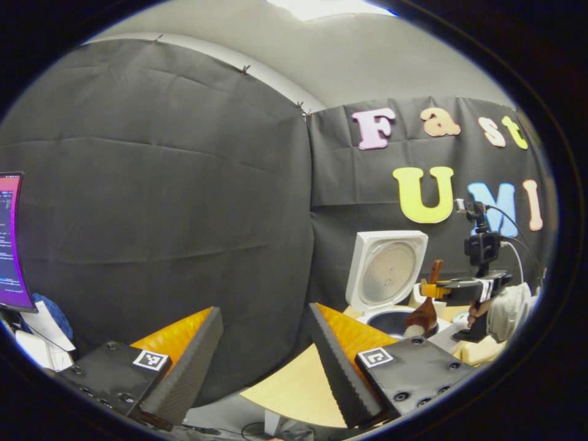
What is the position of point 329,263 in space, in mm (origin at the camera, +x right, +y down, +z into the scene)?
(217, 291, 1137)

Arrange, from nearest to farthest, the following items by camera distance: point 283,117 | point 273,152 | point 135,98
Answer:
1. point 135,98
2. point 273,152
3. point 283,117

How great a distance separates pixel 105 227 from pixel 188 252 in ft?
0.992

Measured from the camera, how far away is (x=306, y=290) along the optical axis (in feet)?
3.887

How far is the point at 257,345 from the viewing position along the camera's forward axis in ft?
2.760

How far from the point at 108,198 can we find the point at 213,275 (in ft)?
1.601

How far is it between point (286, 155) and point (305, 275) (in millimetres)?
841

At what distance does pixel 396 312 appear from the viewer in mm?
491

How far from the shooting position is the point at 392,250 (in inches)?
18.91

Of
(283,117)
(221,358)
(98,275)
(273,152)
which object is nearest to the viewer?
(98,275)

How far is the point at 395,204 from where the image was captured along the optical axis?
3.143 ft

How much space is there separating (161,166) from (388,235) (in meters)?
0.702

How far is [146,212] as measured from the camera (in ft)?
1.518

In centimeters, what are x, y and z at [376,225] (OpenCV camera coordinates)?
(45.9, 3.1, 100.8)

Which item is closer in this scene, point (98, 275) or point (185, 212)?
point (98, 275)

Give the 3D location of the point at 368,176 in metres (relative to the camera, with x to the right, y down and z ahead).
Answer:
(0.446, -0.288, 1.072)

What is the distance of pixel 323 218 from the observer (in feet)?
3.952

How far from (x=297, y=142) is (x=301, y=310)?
1.256m

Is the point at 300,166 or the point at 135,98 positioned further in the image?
the point at 300,166

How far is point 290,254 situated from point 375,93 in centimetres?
305.2

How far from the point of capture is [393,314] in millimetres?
490

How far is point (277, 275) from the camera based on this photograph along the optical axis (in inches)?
38.68

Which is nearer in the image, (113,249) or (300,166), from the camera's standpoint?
(113,249)
